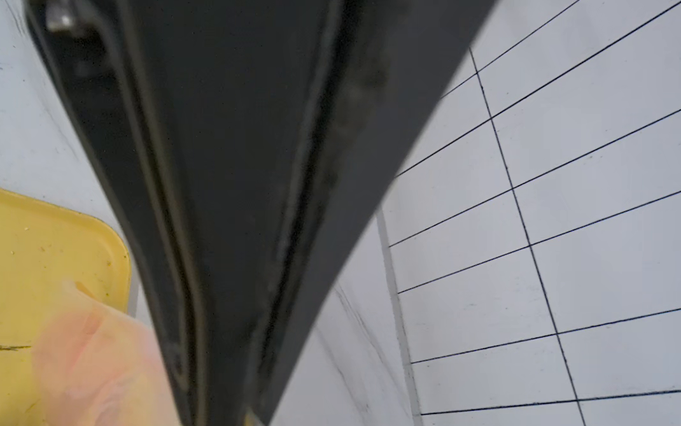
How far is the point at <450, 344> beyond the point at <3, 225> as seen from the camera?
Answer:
24 centimeters.
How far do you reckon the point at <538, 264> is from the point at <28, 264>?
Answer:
43 centimeters.
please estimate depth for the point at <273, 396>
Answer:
7 centimeters.
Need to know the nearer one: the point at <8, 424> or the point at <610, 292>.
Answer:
The point at <8, 424>.
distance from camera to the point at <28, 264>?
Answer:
24 centimeters.
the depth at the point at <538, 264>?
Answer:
44 centimeters.
